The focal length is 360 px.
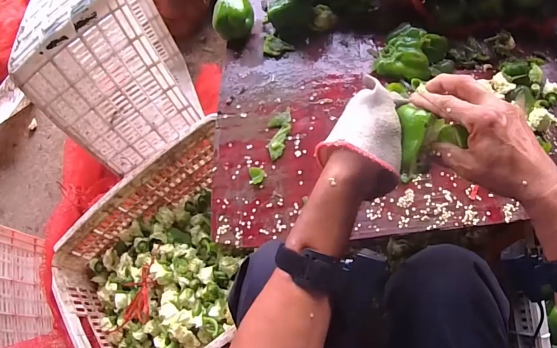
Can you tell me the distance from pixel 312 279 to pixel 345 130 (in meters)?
0.15

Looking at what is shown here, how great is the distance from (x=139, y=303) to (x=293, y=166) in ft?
1.39

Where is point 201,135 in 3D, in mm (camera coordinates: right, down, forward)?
(-152, -74, 691)

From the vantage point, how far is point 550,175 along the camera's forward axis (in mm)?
251

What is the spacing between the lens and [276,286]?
1.073 ft

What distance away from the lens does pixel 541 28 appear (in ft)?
1.67

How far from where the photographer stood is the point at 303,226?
13.16 inches

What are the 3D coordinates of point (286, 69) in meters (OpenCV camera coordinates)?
(0.007, -0.175, 0.596)

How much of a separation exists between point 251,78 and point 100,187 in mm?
545

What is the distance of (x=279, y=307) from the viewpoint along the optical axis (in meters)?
0.32

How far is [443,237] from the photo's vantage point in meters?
0.77

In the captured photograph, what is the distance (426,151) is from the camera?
340mm

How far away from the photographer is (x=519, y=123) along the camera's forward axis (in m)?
0.27

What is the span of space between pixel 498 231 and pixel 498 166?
1.690 feet

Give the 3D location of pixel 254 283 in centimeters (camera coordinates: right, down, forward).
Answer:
(-3.2, 12.2, 40.0)

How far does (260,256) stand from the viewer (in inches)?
16.02

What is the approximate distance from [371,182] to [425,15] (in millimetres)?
377
